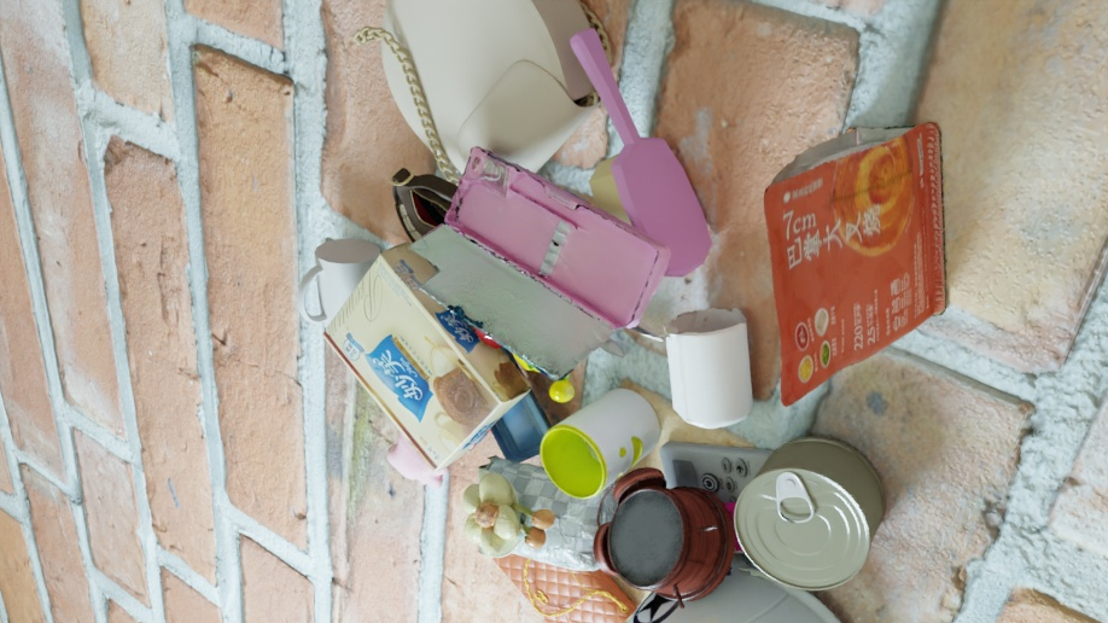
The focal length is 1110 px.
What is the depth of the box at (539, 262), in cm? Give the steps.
Edge pixels: (452, 197), (641, 320)
True size ≈ 20.2 cm
Size in pixels = sqrt((641 - 452)^2 + (320 - 197)^2) = 225 px
Distance = focal length * true size / size in pixels = 1110 * 20.2 / 225 = 99.7 cm
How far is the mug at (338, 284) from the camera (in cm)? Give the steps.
Edge pixels: (360, 238), (303, 316)
True size ≈ 11.4 cm
Size in pixels = sqrt((360 - 303)^2 + (316 - 238)^2) = 97 px
Distance = focal length * true size / size in pixels = 1110 * 11.4 / 97 = 130.5 cm
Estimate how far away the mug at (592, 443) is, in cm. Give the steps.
Edge pixels: (549, 477), (654, 410)
True size ≈ 13.0 cm
Size in pixels = sqrt((654 - 549)^2 + (477 - 410)^2) = 125 px
Distance = focal length * true size / size in pixels = 1110 * 13.0 / 125 = 115.4 cm
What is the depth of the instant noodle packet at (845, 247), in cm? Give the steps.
Edge pixels: (936, 124), (784, 405)
True size ≈ 24.3 cm
Size in pixels = sqrt((936 - 784)^2 + (405 - 124)^2) = 319 px
Distance = focal length * true size / size in pixels = 1110 * 24.3 / 319 = 84.6 cm
